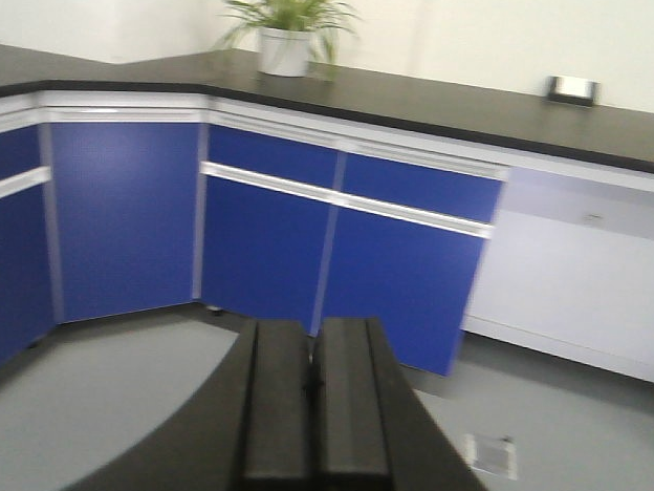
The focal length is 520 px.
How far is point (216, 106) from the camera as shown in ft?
4.467

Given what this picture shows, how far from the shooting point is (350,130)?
49.44 inches

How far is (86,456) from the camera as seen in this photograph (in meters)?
1.166

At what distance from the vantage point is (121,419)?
1278 mm

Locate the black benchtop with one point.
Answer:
(429, 100)

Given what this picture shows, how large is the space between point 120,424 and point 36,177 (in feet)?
2.075

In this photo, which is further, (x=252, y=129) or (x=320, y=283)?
(x=320, y=283)

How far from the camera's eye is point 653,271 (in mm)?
1522

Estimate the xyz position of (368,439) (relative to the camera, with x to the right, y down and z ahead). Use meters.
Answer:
(0.006, 0.029, 0.079)

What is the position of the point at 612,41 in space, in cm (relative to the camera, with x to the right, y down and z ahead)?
(89.3, -63.9, 163.1)

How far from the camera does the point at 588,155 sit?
1.109 metres

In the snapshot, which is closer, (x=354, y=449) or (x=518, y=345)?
(x=354, y=449)

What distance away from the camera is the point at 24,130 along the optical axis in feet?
3.841

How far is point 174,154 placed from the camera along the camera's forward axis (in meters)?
1.408

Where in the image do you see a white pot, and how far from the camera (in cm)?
(284, 48), 152.5 cm

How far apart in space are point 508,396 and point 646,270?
0.534 m

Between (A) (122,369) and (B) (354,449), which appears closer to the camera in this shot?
(B) (354,449)

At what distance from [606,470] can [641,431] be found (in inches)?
9.07

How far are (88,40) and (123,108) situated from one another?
32.1 cm
